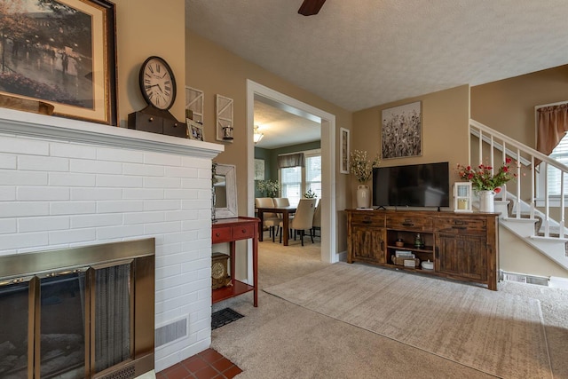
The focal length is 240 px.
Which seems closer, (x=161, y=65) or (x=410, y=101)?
(x=161, y=65)

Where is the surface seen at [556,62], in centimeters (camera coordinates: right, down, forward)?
(302, -141, 270)

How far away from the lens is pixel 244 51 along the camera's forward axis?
8.36 feet

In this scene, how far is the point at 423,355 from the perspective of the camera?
155cm

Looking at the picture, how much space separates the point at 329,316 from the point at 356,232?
1842 millimetres

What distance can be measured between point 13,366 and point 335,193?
11.9 feet

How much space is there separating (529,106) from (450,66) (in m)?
2.04

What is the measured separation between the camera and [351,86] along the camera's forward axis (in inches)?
131

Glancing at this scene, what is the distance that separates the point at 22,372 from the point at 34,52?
1407 mm

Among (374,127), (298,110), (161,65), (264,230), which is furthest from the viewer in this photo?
(264,230)

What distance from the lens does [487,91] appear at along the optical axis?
402 cm

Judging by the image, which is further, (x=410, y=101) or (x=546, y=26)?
(x=410, y=101)

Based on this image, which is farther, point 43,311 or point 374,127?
point 374,127

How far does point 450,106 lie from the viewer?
3346mm

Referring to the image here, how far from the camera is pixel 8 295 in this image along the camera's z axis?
3.24ft

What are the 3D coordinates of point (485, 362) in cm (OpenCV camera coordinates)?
(123, 106, 149)

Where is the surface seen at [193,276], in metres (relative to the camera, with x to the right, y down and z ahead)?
(-0.60, 0.57, 1.59)

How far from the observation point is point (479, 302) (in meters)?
2.36

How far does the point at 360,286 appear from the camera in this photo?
280cm

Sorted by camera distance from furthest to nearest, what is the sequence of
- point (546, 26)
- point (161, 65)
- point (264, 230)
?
point (264, 230)
point (546, 26)
point (161, 65)

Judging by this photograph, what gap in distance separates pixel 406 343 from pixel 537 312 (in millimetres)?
1436

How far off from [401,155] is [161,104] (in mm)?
3379

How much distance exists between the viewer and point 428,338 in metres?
1.74
